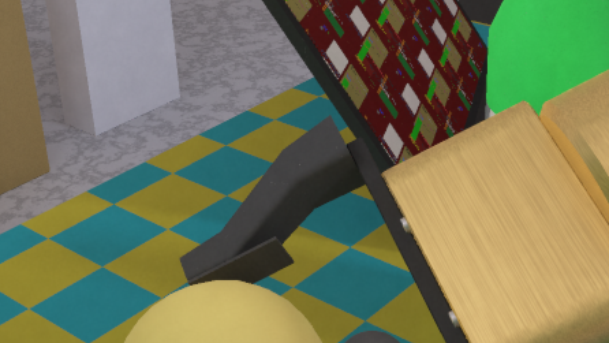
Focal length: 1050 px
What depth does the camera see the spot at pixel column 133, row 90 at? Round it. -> 261 cm
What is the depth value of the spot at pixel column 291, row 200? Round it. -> 34 cm
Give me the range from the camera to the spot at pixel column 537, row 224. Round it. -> 30 cm
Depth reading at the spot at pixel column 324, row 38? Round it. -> 65 cm
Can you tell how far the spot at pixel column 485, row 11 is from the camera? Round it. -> 109 cm
